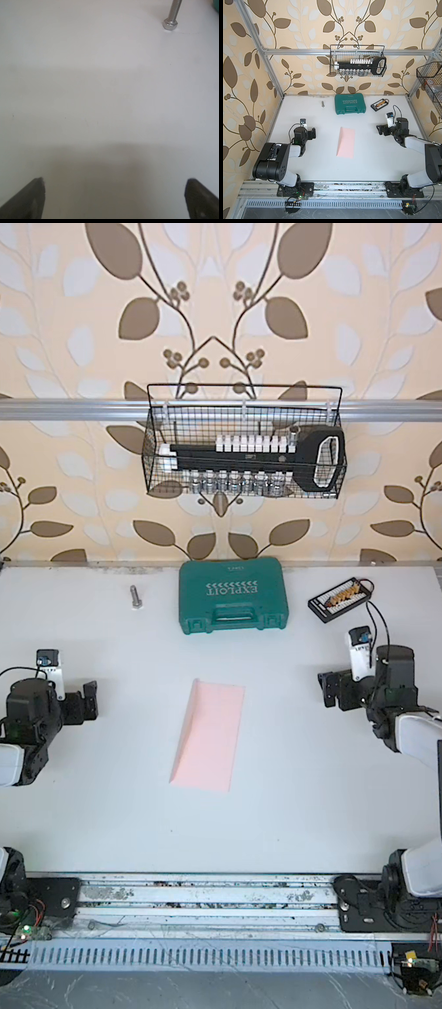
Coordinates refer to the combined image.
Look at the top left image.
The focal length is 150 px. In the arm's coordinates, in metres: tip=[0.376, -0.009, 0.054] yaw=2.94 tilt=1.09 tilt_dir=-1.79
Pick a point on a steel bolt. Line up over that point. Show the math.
Steel bolt: at (174, 5)
Going straight down, the gripper lands at: (113, 193)
Offset right in the image ≈ 0.095 m
Offset up in the image ≈ 0.237 m
Image right, in the arm's axes = (cos(yaw), sin(yaw)) = (cos(2.94), sin(2.94)) = (-0.980, 0.200)
Image up, in the arm's axes = (-sin(yaw), cos(yaw)) = (-0.200, -0.980)
Move = offset right · image right + offset up · image up = 0.095 · (-0.980, 0.200) + 0.237 · (-0.200, -0.980) = (-0.141, -0.213) m
New position = tip + move = (0.376, -0.009) + (-0.141, -0.213) = (0.235, -0.222) m
Length of the move = √((-0.141)² + (-0.213)²) = 0.255 m
Lined up to begin with (within 0.02 m)? 0.255 ≥ 0.02, so no
